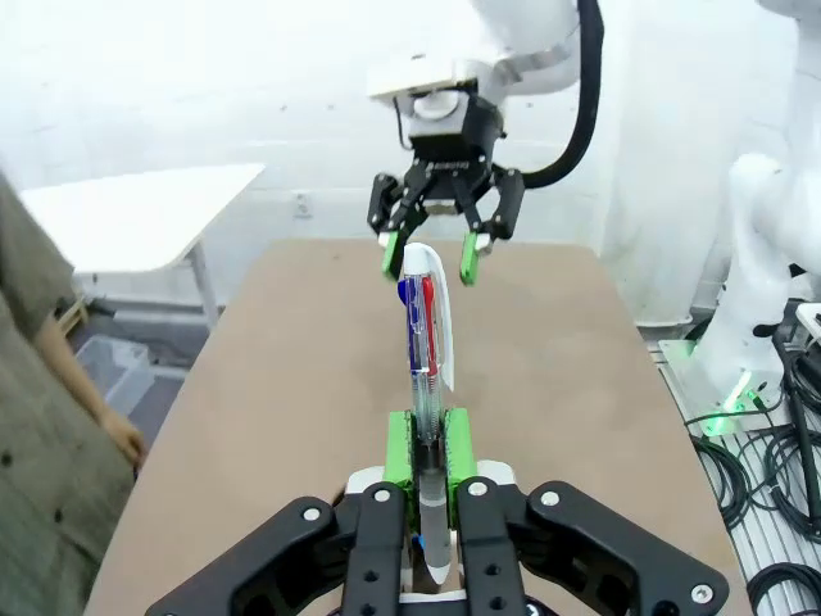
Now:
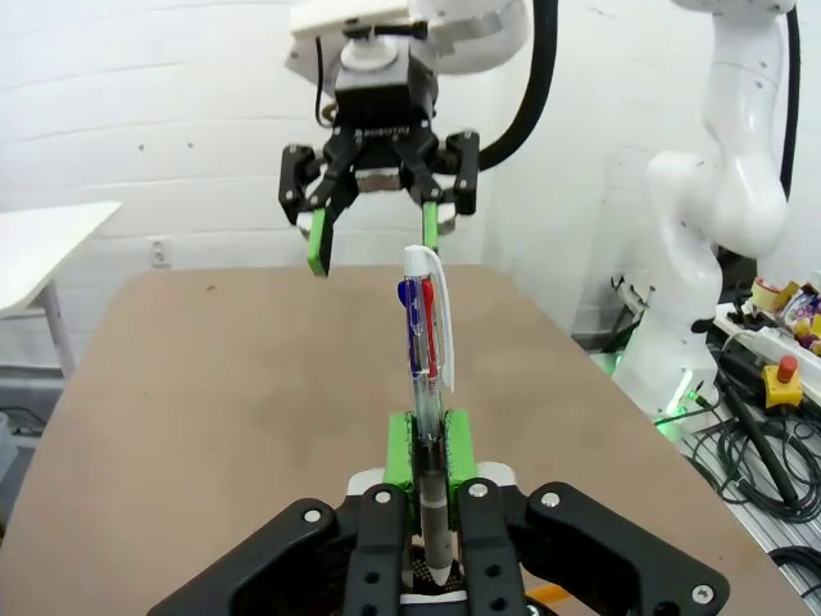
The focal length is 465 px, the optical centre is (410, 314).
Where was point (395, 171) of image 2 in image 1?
[452, 202]
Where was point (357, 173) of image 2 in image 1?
[424, 202]
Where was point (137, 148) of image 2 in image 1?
[280, 108]
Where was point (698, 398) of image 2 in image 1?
[756, 399]
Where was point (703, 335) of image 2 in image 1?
[766, 339]
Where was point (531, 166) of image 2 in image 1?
[657, 139]
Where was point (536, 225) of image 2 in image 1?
[661, 197]
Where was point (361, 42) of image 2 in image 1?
[426, 98]
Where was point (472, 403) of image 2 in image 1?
[523, 376]
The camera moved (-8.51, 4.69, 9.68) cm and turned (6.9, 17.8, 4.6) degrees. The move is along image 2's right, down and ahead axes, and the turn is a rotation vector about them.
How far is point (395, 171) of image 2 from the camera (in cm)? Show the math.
In image 1: (452, 202)
Lens distortion: small
With the camera's turn undone = (452, 202) rotated by (-6.9, -17.8, -4.6) degrees = (299, 261)
Parallax in x = 299 − 395 = -96 px
Pixels from centre = 299 − 410 = -111 px
Depth = (focal length × move right − pixels from centre × move ahead) / parallax = (465 × (-8.51) − (-111) × 9.68) / (-96) = (-3957.15 − (-1074.48)) / (-96) = -2882.67 / (-96) = 30.0 cm
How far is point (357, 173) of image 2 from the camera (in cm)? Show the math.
In image 1: (424, 202)
Lens distortion: small
With the camera's turn undone = (424, 202) rotated by (-6.9, -17.8, -4.6) degrees = (270, 262)
Parallax in y = 262 − 173 = 89 px
Pixels from centre = 262 − 314 = -52 px
Depth = (focal length × move down − pixels from centre × move ahead) / parallax = (465 × 4.69 − (-52) × 9.68) / 89 = (2180.85 − (-503.36)) / 89 = 2684.21 / 89 = 30.2 cm
